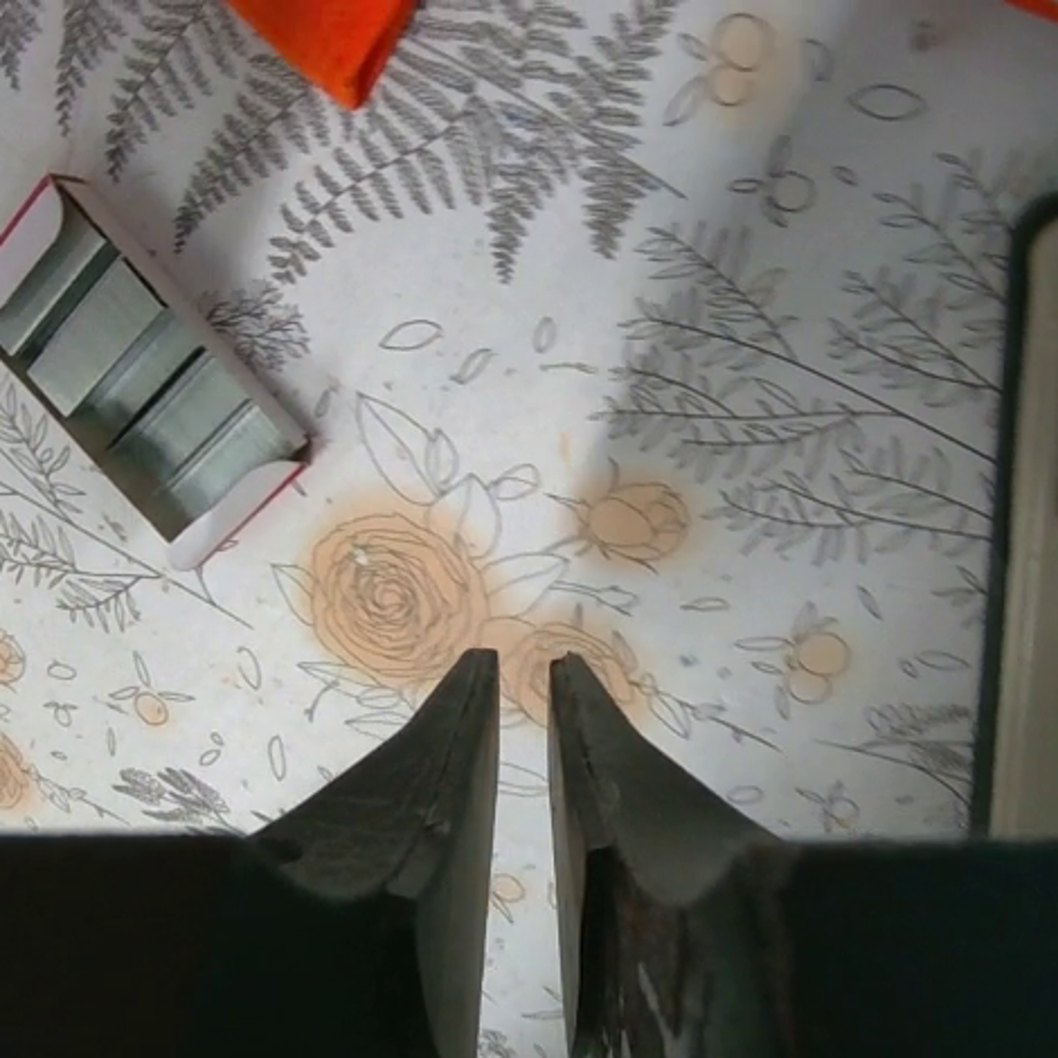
Need the small box @ (84,316)'s length.
(1) 7cm
(2) 5cm
(3) 3cm
(4) 2cm
Answer:
1
